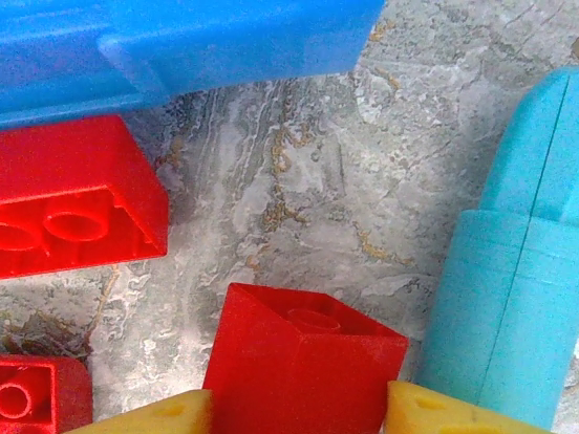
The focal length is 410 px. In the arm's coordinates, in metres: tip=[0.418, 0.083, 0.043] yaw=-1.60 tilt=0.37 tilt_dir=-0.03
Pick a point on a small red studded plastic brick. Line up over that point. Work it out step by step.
Small red studded plastic brick: at (19, 219)
Where the gripper would land: (299, 407)
Error right in the picture ≈ -0.061 m
Error up in the picture ≈ 0.044 m
Picture right, in the arm's axes = (cos(yaw), sin(yaw)) = (cos(-1.60), sin(-1.60)) = (-0.029, -1.000)
Picture up, in the arm's axes = (-sin(yaw), cos(yaw)) = (1.000, -0.029)
Move = error right × picture right + error up × picture up = -0.061 × (-0.029, -1.000) + 0.044 × (1.000, -0.029) = (0.046, 0.060) m
New position = tip + move = (0.418, 0.083) + (0.046, 0.060) = (0.464, 0.143) m
Distance to move = √(0.046² + 0.060²) = 0.076 m
Lined up before the move (within 0.02 m)? 0.076 ≥ 0.02, so no
